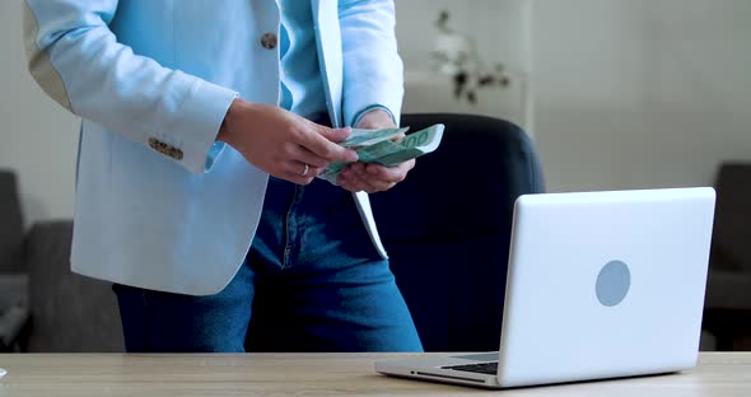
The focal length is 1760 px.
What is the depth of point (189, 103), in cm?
198.8
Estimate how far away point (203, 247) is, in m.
2.06
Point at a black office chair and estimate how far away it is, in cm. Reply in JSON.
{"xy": [457, 227], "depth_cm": 252.2}
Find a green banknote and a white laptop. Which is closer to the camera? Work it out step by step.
Green banknote: at (391, 149), depth: about 195.2 cm
White laptop: at (592, 292), depth: about 176.7 cm
Comparison: 176.7 < 195.2
Closer to the camera: white laptop
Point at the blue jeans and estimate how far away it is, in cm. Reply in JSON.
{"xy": [284, 288], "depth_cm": 212.4}
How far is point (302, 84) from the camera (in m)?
2.15
